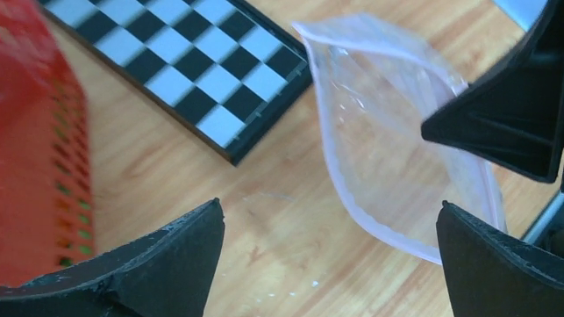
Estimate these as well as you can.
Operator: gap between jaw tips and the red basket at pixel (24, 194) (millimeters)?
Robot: Around 214 mm.
